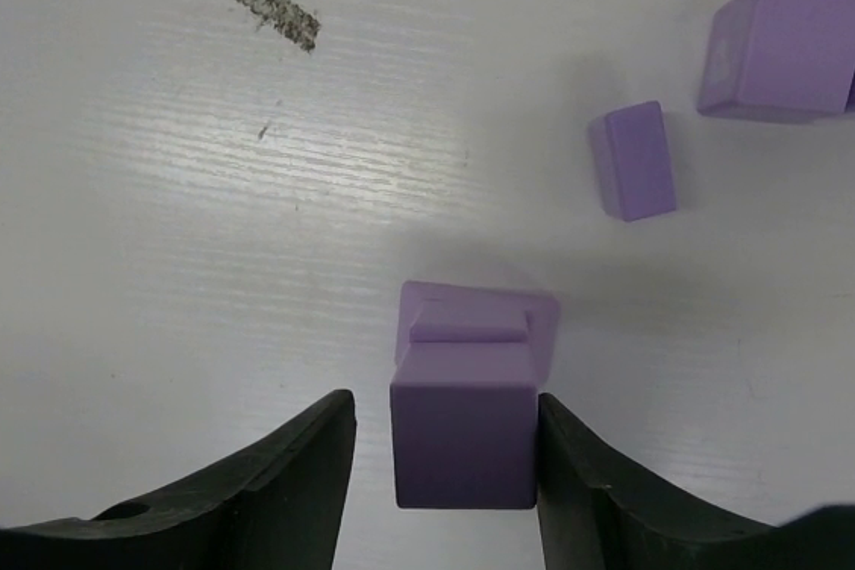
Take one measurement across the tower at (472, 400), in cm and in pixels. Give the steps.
Real span ≈ 3.0 cm
Endpoints: (389, 391), (537, 407)
Apparent span = √((537 - 389)² + (407 - 391)²) = 149 px
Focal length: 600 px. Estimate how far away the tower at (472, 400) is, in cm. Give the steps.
Depth = focal length · real span / apparent span = 600 · 3.0 / 149 = 12.1 cm
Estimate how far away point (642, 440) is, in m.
0.210
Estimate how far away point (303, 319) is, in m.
0.204
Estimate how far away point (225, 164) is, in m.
0.192
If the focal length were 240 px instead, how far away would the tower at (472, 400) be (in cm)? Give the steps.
Depth = focal length · real span / apparent span = 240 · 3.0 / 149 = 4.8 cm
